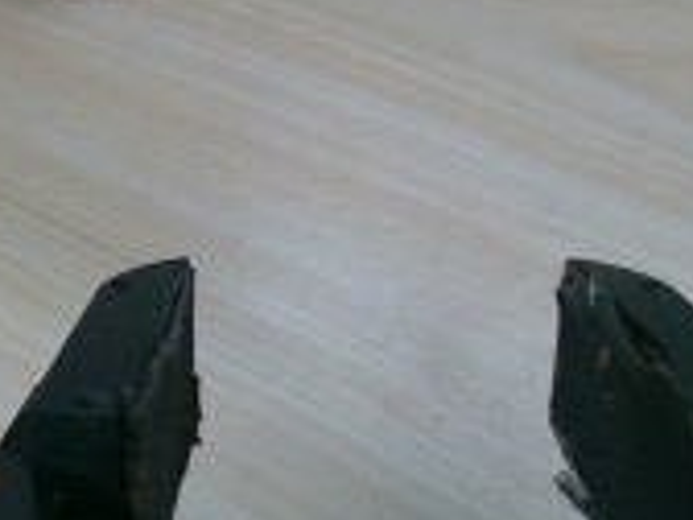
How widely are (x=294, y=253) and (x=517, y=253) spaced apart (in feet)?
0.145

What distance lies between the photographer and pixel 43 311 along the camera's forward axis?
17.8 centimetres

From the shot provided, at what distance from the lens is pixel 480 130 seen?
0.195 m

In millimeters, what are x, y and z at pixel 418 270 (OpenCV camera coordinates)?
(14, 2, 177)

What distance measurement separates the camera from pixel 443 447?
0.516ft

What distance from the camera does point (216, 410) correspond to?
16.3 centimetres

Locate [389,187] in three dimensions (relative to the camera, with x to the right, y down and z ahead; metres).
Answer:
(0.009, -0.015, 0.189)

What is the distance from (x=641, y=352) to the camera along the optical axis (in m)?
0.084

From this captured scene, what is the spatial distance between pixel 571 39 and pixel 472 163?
4.3 cm

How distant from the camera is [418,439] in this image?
158 millimetres

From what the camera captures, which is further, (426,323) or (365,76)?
(365,76)

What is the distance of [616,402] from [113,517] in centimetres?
4.8

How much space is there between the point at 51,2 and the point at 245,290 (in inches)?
4.07

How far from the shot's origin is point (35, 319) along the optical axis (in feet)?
0.579

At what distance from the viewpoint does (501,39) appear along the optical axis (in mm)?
210

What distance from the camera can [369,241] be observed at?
182mm

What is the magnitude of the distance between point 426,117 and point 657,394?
0.126m

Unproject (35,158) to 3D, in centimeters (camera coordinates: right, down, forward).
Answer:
(-7.1, -2.3, 20.0)

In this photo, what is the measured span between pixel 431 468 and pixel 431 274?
0.040 meters

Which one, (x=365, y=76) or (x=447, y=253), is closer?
(x=447, y=253)
